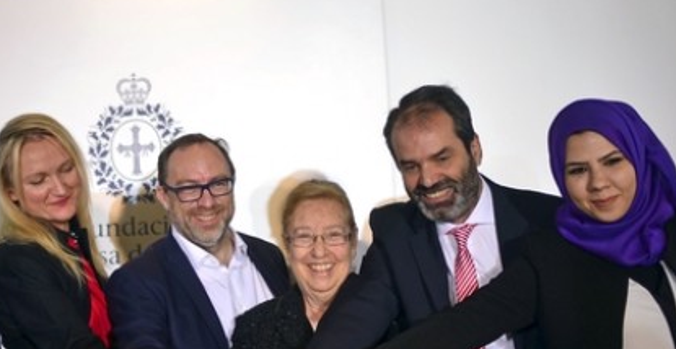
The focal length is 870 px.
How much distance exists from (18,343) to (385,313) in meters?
1.12

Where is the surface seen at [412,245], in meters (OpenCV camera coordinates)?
(0.23, 0.22, 2.74)

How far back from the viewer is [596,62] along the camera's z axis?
3.25m

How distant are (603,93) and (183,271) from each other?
1646 millimetres

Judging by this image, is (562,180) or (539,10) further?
(539,10)

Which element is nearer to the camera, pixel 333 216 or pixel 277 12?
pixel 333 216

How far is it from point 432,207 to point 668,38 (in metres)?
1.22

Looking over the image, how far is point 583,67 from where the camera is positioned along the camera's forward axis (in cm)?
324

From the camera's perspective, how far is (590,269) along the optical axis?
94.6 inches

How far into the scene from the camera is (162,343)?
8.42 feet

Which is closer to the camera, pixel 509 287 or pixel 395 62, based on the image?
pixel 509 287

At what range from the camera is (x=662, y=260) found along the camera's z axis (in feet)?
7.89

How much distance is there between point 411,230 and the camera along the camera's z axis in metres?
2.77

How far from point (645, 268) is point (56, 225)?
1765 mm

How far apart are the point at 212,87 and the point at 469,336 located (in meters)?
1.30

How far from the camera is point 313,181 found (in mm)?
2850

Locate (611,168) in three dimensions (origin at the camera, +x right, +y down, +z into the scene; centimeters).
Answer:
(74, -1, 245)

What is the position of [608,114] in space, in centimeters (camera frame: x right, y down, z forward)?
(75, -16, 250)

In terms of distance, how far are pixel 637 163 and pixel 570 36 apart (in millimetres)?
944

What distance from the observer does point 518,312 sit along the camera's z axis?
2.46 meters

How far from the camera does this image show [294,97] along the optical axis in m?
3.11
